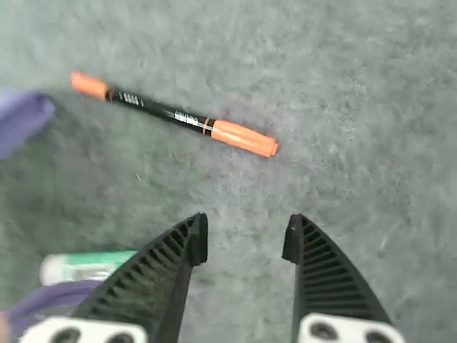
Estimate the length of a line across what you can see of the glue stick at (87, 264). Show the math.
Real size ≈ 1.5 cm
Edge pixels: (87, 253), (89, 279)
Apparent size = √((89 - 87)² + (279 - 253)²) = 26 px
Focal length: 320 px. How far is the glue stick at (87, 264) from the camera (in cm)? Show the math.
Depth = focal length · real size / apparent size = 320 · 1.5 / 26 = 18.5 cm
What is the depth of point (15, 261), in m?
0.20
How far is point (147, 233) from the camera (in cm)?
20.0
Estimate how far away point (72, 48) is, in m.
0.23
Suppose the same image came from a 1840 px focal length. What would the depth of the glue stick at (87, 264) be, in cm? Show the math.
Depth = focal length · real size / apparent size = 1840 · 1.5 / 26 = 106.2 cm
